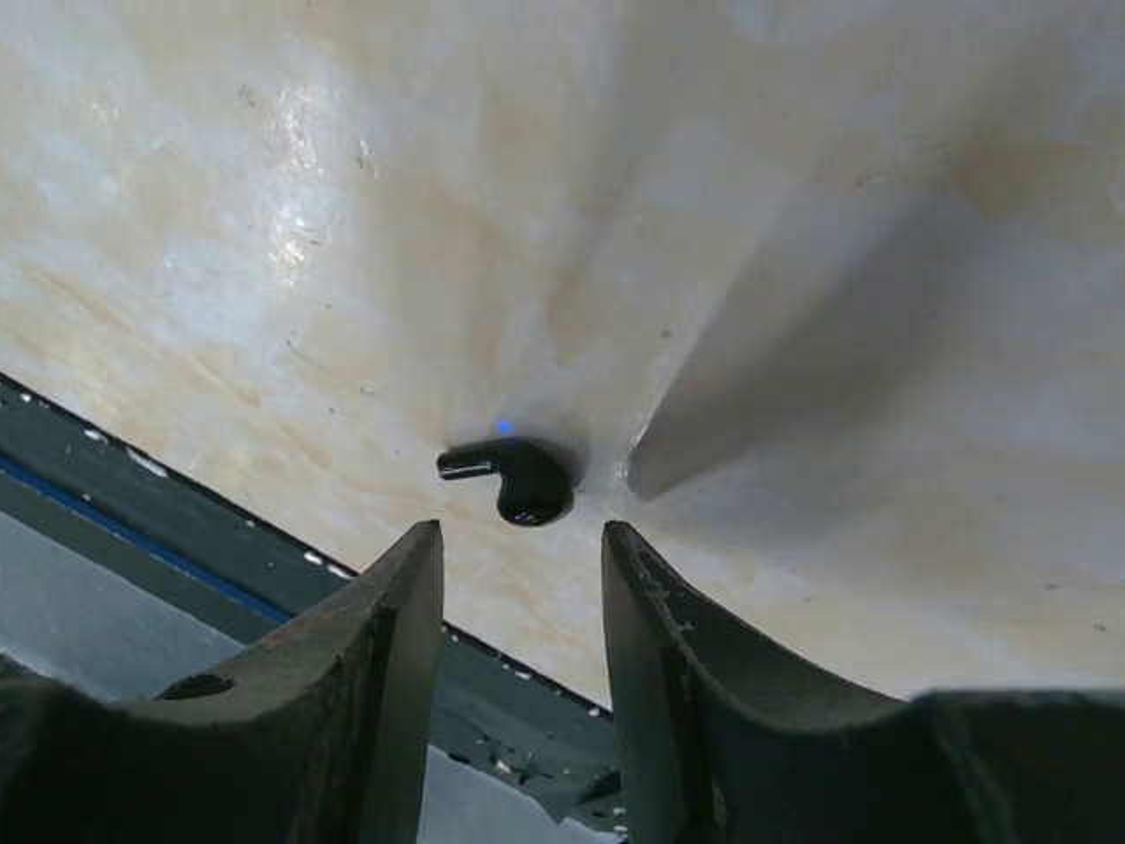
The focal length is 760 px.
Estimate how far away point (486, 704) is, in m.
0.268
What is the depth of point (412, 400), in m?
0.153
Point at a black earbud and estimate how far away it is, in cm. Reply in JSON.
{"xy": [535, 500], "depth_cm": 14.6}
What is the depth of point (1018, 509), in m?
0.114
